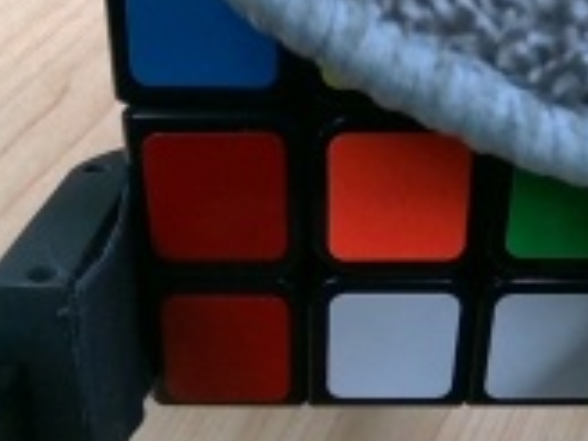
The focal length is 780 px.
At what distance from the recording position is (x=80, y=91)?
9.14 inches

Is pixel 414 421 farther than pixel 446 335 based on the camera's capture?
Yes

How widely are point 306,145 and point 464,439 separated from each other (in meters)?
0.11

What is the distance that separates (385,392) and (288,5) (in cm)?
4.8

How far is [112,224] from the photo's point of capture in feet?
0.28

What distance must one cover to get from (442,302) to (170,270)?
0.103 ft

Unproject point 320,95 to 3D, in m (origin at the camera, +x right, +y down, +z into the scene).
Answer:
(0.003, -0.013, 0.081)

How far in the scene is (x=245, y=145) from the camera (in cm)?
8.3

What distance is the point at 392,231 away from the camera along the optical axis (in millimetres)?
87

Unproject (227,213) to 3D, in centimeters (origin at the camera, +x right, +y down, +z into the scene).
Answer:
(-0.7, -0.1, 8.6)

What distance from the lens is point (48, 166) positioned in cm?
21.5

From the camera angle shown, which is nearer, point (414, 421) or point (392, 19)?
point (392, 19)

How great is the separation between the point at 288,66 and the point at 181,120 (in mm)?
13

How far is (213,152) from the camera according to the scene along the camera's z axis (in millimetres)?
83

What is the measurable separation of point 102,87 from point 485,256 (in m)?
0.17

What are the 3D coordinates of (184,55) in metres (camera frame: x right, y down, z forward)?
(-0.011, -0.017, 0.079)

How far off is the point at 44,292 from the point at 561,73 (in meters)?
0.05

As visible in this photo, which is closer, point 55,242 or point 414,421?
point 55,242

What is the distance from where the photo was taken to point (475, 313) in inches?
3.59

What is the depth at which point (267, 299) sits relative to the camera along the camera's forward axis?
0.09 m

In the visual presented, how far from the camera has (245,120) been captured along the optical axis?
0.269ft
